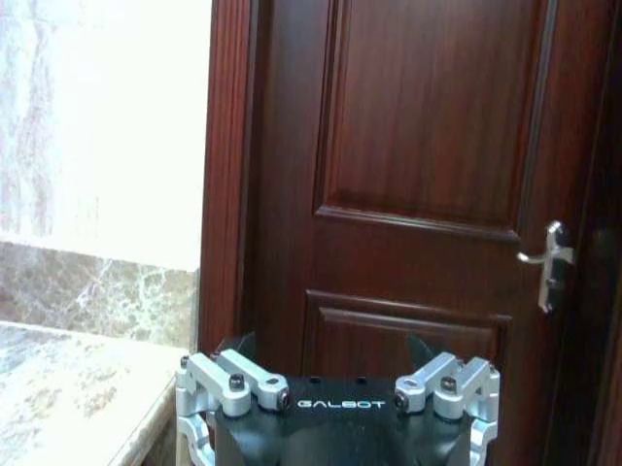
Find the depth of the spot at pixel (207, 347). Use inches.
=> The spot at pixel (207, 347) sits about 21.8 in away.
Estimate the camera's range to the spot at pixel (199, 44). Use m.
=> Somewhere near 0.539 m.
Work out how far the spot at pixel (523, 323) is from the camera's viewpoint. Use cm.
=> Around 65.3 cm.
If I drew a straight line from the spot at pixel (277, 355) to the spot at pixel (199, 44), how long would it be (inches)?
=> They're about 18.4 in apart.
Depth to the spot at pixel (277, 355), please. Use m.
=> Approximately 0.670 m.
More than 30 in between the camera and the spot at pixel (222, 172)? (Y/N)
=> N
